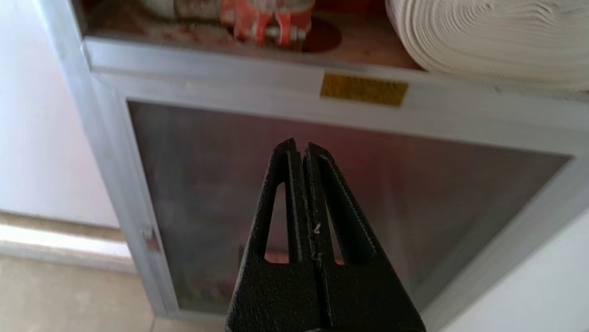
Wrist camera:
Q: Of the point at column 56, row 30 and the point at column 546, row 331, which one is farther from the camera?
A: point at column 546, row 331
Q: Of the point at column 377, row 53 and the point at column 11, row 29, which one is farther from the camera?
A: point at column 11, row 29
Q: Which is the far one, the point at column 52, row 302 or the point at column 448, row 188?
A: point at column 52, row 302
Q: What distance is the point at column 246, row 24 from the camera at? Measure in inches.
A: 17.0
Q: What distance is there between the point at column 246, row 24 and the point at column 52, row 302? Measure in inches.
A: 44.7
Q: Roughly how far is the point at column 377, row 53 from the point at column 56, row 30 in the actual scene? Measure in inches.
A: 14.3
Q: Compute the norm of the vector from the point at column 11, row 29 to the point at column 448, row 188. Measure in inches.
A: 30.5
